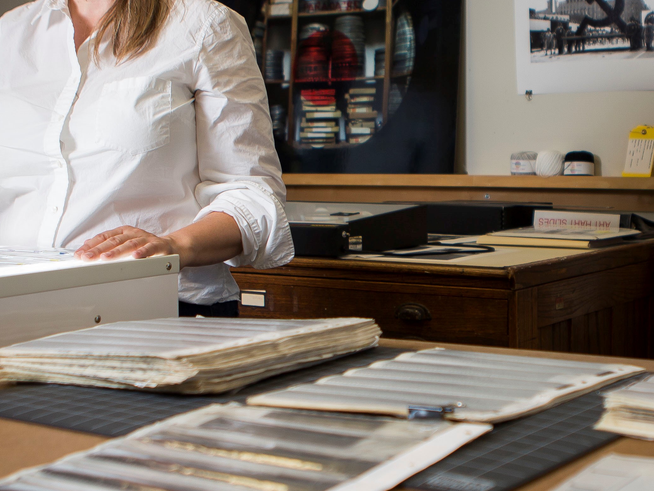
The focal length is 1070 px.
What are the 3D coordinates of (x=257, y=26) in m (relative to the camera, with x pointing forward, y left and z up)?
(3.59, 0.22, 0.72)

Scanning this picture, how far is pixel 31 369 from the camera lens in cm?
109

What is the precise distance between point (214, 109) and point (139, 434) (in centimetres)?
106

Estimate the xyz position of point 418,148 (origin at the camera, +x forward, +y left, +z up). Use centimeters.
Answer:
(325, -28, 29)

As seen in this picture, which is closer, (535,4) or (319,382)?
(319,382)

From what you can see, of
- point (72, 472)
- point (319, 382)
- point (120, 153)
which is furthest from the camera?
point (120, 153)

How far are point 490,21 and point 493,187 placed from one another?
0.49m

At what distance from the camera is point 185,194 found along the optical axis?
1.87 meters

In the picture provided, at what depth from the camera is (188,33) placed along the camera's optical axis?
184cm

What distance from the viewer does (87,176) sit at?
182 cm

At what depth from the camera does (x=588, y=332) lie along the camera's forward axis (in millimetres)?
2448

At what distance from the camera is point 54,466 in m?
0.79

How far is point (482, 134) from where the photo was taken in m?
3.16

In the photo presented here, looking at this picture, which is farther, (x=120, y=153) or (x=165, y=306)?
(x=120, y=153)

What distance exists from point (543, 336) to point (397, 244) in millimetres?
474

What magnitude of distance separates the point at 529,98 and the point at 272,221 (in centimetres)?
152

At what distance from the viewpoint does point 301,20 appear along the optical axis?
3.48 m

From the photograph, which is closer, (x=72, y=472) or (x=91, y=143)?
(x=72, y=472)

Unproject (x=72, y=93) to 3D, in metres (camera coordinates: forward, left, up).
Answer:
(1.84, 0.41, 0.25)

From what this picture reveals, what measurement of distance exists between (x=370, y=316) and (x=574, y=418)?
1.64 metres

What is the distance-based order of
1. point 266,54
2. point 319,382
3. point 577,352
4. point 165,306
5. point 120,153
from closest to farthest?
1. point 319,382
2. point 165,306
3. point 120,153
4. point 577,352
5. point 266,54

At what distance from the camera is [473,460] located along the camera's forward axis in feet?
2.49

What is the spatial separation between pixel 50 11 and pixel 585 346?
1348 mm
